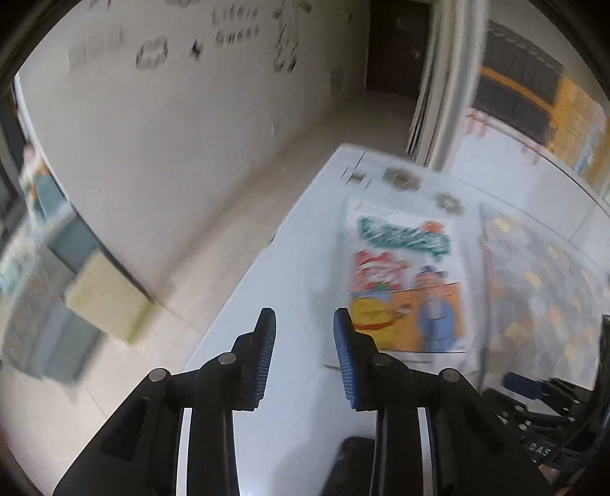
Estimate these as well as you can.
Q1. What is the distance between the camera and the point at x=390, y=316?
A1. 22.5 cm.

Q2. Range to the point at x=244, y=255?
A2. 128.3 cm.

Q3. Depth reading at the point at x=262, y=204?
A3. 152.5 cm.

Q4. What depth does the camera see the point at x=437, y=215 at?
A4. 38.8 cm.

